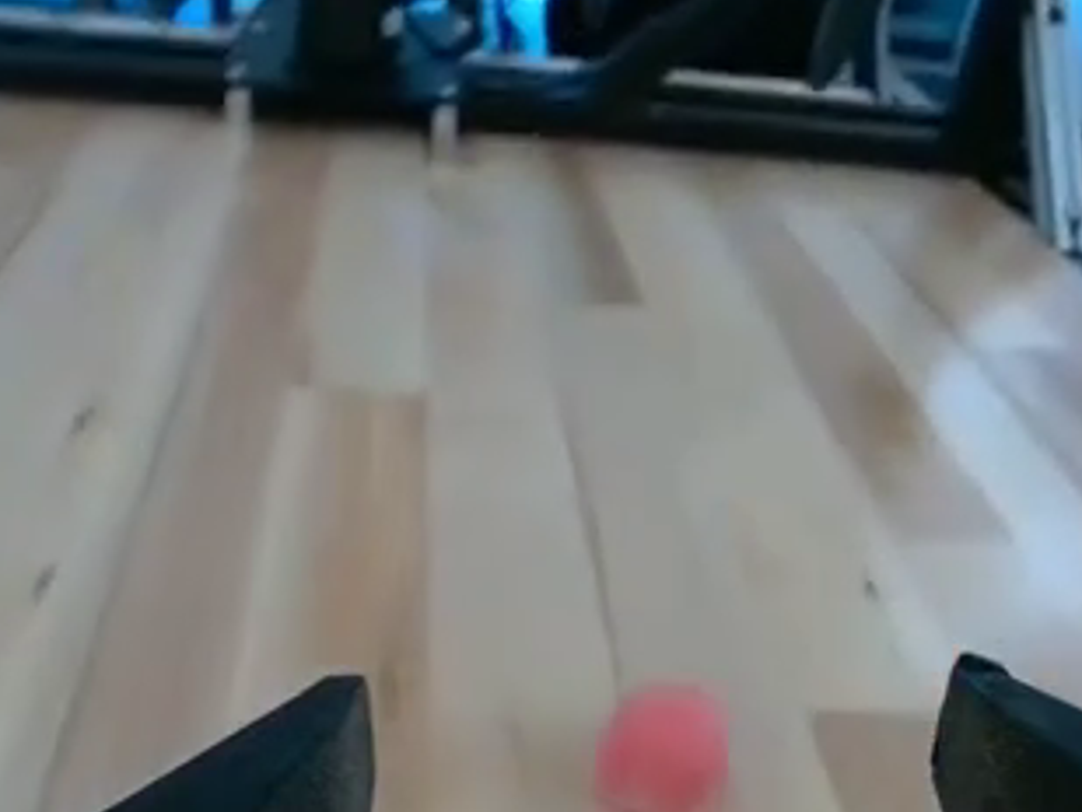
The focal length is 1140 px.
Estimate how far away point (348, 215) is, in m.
0.499
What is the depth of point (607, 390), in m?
0.394
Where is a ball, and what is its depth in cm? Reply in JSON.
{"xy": [663, 750], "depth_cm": 23.2}
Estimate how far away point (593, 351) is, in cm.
41.7
